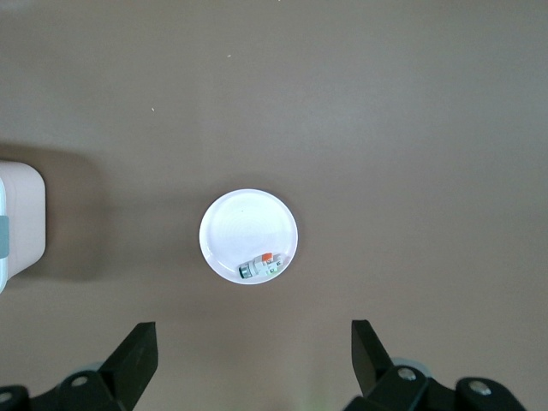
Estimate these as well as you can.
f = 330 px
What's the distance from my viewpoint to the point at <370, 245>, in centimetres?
64.7 centimetres
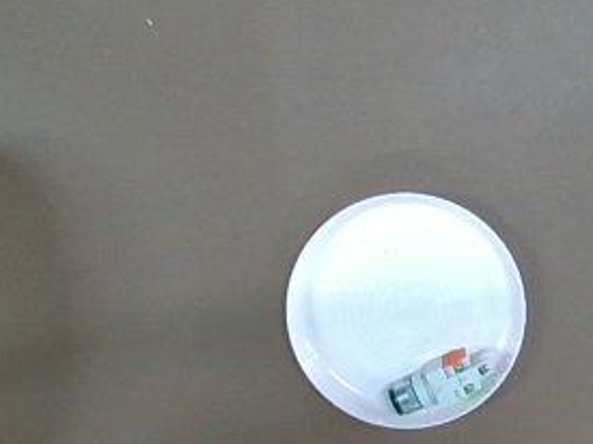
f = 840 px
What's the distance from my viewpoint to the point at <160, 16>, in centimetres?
67.1 centimetres
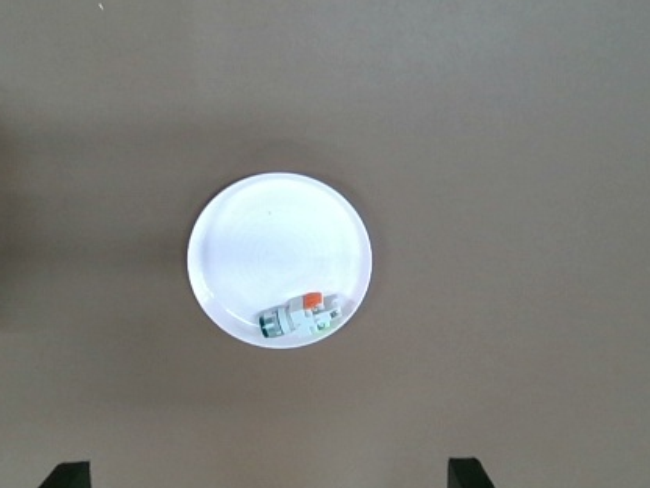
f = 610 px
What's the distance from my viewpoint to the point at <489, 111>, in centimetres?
59.0 centimetres
